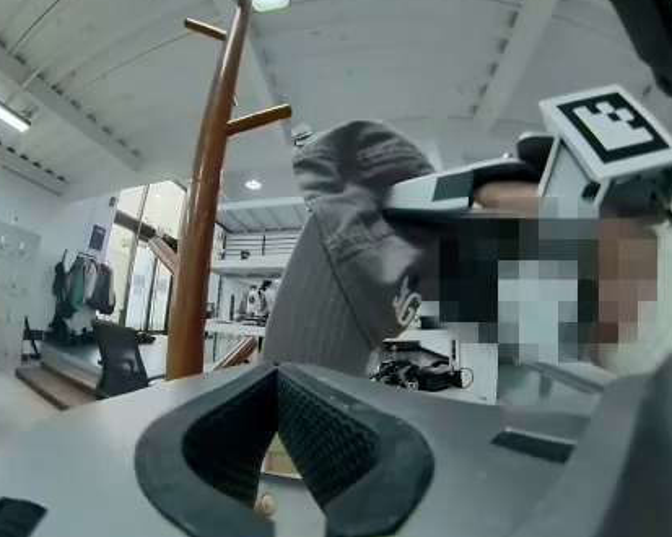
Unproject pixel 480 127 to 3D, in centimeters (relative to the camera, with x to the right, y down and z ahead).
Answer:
(142.0, -125.2, 204.9)

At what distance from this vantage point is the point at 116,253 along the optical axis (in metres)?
3.270

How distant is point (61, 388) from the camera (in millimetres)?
1320

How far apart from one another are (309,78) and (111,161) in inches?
101.98

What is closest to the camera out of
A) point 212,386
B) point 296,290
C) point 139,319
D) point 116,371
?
point 212,386

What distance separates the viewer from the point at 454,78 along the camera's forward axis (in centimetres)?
164.1

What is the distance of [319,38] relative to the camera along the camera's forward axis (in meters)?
1.251

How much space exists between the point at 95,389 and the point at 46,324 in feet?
9.695

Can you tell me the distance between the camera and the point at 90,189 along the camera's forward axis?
2295 millimetres

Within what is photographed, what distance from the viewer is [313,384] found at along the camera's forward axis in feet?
0.299

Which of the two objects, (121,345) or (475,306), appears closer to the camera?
(475,306)

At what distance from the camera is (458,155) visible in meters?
2.053

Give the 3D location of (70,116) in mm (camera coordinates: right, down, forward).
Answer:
(-2342, -1412, 1142)

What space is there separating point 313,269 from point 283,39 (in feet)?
6.156

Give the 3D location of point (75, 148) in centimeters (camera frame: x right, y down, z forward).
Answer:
(-301.4, -142.9, 165.3)

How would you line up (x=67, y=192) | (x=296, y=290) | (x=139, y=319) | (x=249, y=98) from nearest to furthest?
1. (x=296, y=290)
2. (x=249, y=98)
3. (x=67, y=192)
4. (x=139, y=319)

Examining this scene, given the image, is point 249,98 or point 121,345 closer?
point 121,345

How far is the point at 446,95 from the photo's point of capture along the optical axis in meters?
1.813

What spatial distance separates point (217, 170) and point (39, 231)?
14.579ft

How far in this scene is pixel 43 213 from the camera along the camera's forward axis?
6.254ft

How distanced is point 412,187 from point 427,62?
2.069 m

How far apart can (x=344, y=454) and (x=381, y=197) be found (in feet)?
0.561

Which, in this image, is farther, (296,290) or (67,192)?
(67,192)
